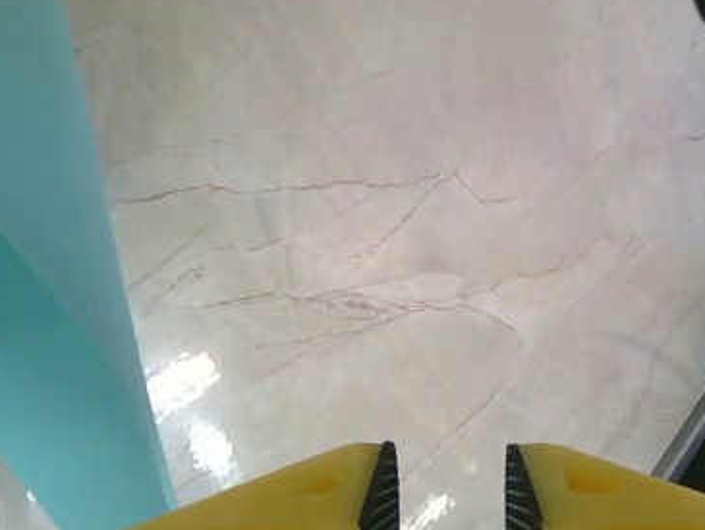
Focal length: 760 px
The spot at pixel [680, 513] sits 2.7 inches from the camera.
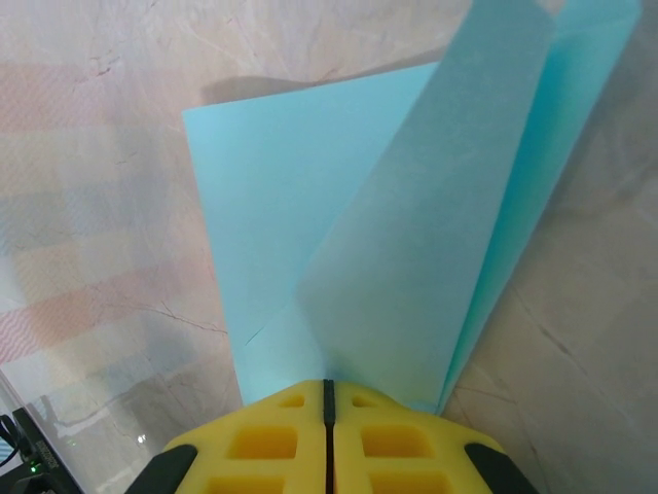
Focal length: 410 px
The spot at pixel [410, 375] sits 3.1 inches from the camera.
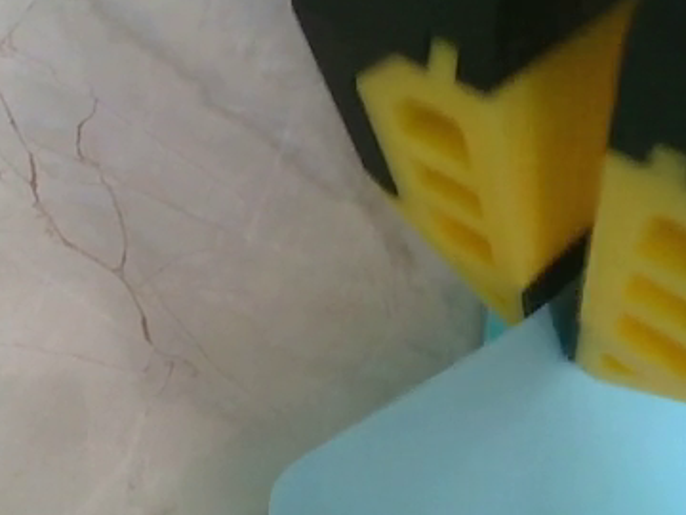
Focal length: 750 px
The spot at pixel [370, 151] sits 3.9 inches from the camera.
